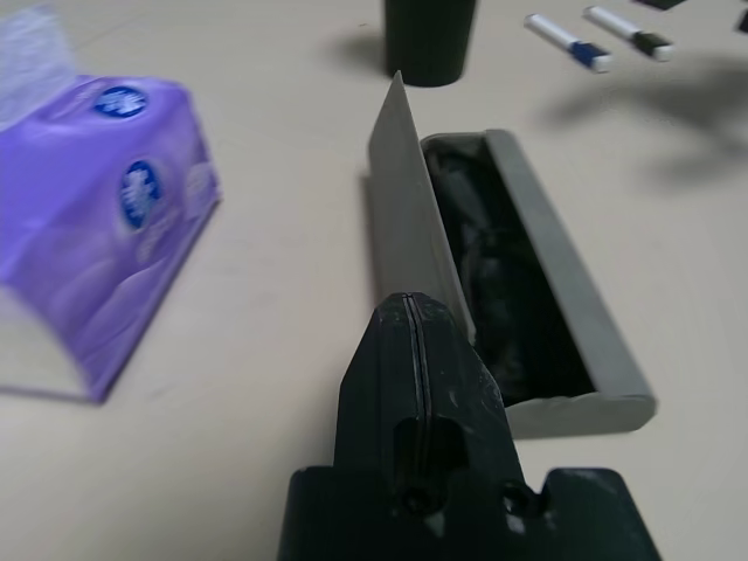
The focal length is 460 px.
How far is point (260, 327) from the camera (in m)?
0.182
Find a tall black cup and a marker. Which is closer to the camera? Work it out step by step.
Tall black cup: at (427, 32), depth ≈ 30.1 cm
Marker: at (586, 53), depth ≈ 35.3 cm
Depths: 30.1 < 35.3
Answer: tall black cup
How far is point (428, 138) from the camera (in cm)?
22.8
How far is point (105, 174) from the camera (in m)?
0.152
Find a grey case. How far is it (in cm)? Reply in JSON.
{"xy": [414, 262], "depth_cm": 15.3}
